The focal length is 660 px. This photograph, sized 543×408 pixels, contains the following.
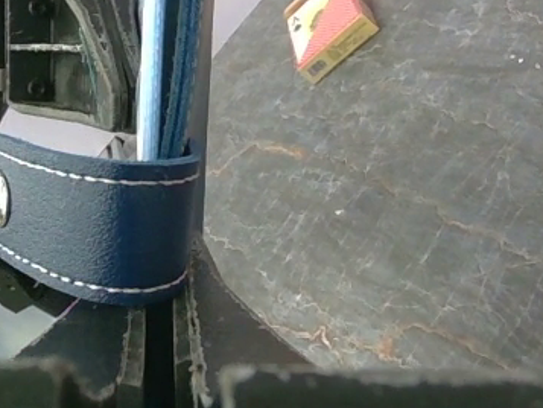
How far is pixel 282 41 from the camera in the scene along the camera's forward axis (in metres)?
0.615

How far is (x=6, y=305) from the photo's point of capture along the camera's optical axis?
1.656ft

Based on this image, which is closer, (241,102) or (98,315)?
(98,315)

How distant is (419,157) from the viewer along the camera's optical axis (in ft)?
1.288

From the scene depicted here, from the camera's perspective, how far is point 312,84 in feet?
1.731

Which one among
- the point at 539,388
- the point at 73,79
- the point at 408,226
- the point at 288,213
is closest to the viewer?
the point at 539,388

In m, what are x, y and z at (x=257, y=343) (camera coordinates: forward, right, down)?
(0.086, -0.002, 0.018)

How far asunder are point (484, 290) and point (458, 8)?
8.34 inches

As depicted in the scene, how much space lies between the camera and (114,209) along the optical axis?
0.091 m

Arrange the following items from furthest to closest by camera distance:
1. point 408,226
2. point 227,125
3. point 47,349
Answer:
point 227,125 → point 408,226 → point 47,349

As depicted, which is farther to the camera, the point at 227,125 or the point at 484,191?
the point at 227,125

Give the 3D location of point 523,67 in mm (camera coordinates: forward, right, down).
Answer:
(373, 133, -74)

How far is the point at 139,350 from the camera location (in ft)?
0.268

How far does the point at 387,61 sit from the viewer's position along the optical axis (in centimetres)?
47.0

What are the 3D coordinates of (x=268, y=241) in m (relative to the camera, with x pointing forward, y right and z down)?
(0.455, -0.004, 0.025)

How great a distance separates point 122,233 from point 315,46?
0.446m

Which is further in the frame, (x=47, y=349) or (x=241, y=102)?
(x=241, y=102)

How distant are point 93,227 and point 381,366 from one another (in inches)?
10.33

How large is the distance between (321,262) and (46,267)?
1.030ft

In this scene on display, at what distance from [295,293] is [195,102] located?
306mm

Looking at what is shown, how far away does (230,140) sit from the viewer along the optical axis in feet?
1.909

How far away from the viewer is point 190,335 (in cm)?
8.8
